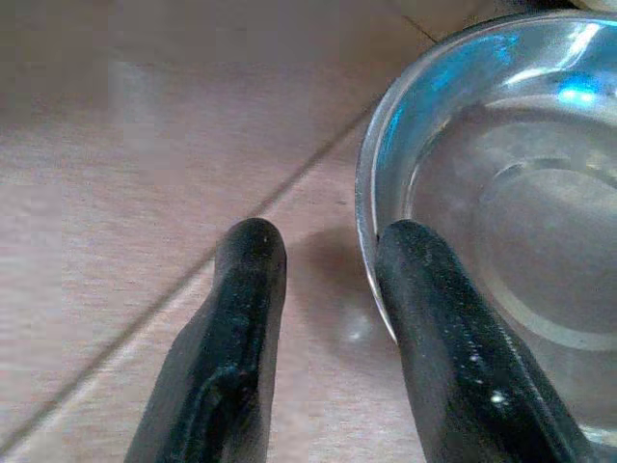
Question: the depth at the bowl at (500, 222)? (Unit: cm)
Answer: 14.9 centimeters or so.

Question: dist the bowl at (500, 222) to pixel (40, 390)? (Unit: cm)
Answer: Looks like 15.6 centimeters.

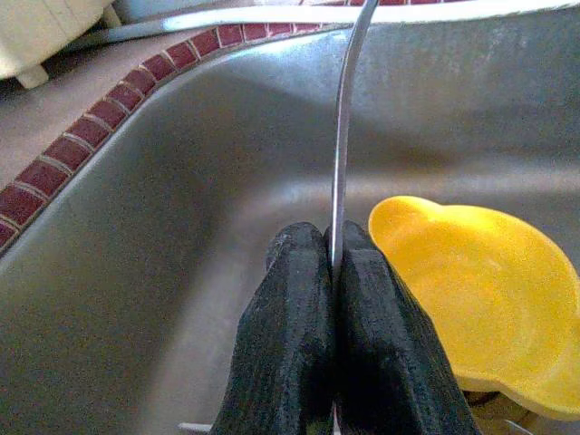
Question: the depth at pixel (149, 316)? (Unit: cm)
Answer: 23.0 centimeters or so.

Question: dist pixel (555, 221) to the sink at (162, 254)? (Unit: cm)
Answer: Looks like 28.8 centimeters.

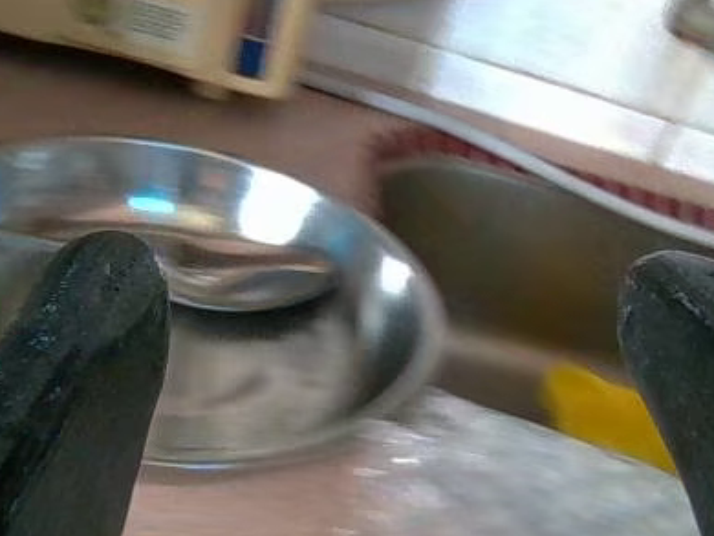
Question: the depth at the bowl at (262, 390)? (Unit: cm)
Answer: 22.7 centimeters or so.

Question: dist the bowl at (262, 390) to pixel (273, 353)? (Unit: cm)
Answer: Looks like 1.9 centimeters.

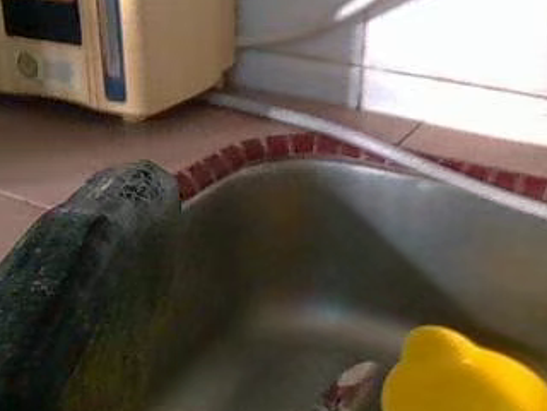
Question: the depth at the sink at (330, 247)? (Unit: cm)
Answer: 51.4 centimeters or so.

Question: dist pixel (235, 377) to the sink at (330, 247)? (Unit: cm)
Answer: Looks like 11.5 centimeters.

